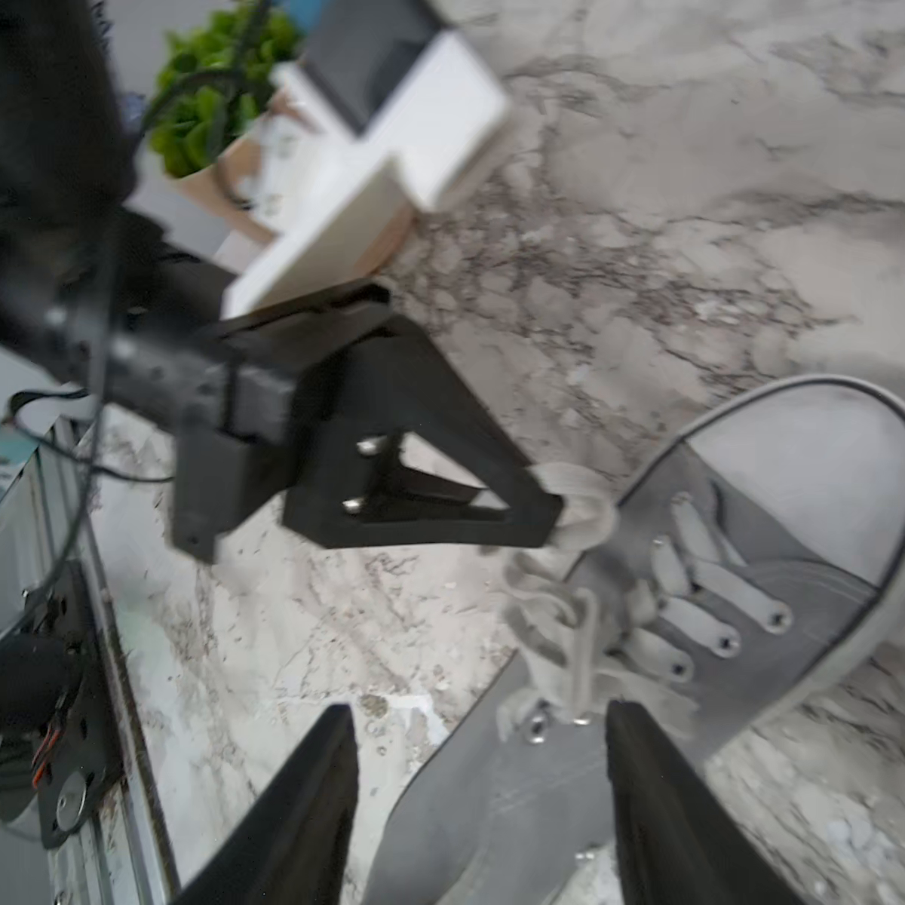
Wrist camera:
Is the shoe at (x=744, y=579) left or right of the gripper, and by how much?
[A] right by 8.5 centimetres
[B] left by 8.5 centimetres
[A] right by 8.5 centimetres

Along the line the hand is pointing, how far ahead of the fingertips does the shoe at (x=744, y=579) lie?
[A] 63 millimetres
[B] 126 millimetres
[A] 63 millimetres

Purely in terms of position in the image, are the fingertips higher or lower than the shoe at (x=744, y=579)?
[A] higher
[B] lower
[B] lower

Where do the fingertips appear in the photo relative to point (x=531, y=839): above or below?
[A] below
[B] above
[B] above

